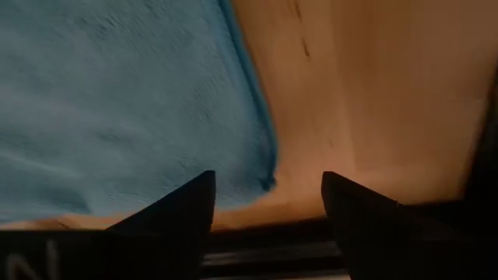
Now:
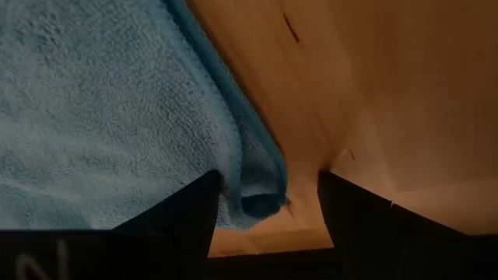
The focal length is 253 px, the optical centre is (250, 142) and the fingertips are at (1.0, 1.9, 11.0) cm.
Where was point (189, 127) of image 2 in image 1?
[213, 115]
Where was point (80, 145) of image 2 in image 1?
[101, 122]
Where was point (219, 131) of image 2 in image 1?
[238, 121]
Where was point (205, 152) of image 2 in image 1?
[221, 135]
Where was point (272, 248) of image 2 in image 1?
[250, 222]
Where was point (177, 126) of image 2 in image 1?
[203, 113]
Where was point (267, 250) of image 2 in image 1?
[245, 224]
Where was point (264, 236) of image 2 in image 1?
[245, 211]
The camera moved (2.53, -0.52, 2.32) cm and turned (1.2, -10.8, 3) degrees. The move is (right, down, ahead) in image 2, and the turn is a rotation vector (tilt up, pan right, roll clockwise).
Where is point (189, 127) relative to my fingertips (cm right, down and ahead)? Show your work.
Match in image 1: (213, 115)
Lens distortion: small
Corrected for the turn = (213, 115) rotated by (-1.2, 10.8, -3) degrees = (260, 121)
Shift in x = 260 - 189 = 71 px
Pixels from centre = 260 - 250 = 10 px
Depth = (focal length · move right - pixels from centre · move ahead) / shift = (253 · 2.53 - 10 · 2.32) / 71 = (640.09 - 23.2) / 71 = 616.89 / 71 = 8.7 cm
Right of the camera = (x - centre x) · depth / focal length = (189 - 250) · 8.7 / 253 = -2.1 cm
Down from the camera = (y - centre y) · depth / focal length = (127 - 142) · 8.7 / 253 = -0.5 cm
From the fingertips = (right, down, depth) - fingertips = (-2.1, -0.5, 8.7) - (1.0, 1.9, 11.0) = (-3.1, -2.4, -2.3) cm
Between the fingers? no
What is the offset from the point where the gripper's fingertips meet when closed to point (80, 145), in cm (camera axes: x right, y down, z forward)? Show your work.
Match in image 1: (101, 122)
Lens distortion: small
Corrected for the turn = (101, 122) rotated by (-1.2, 10.8, -3) degrees = (159, 135)
Shift in x = 159 - 80 = 79 px
Pixels from centre = 159 - 250 = -91 px
Depth = (focal length · move right - pixels from centre · move ahead) / shift = (253 · 2.53 - (-91) · 2.32) / 79 = (640.09 - (-211.12)) / 79 = 851.21 / 79 = 10.8 cm
Right of the camera = (x - centre x) · depth / focal length = (80 - 250) · 10.8 / 253 = -7.3 cm
Down from the camera = (y - centre y) · depth / focal length = (145 - 142) · 10.8 / 253 = 0.1 cm
From the fingertips = (right, down, depth) - fingertips = (-7.3, 0.1, 10.8) - (1.0, 1.9, 11.0) = (-8.3, -1.8, -0.2) cm
Between the fingers? no
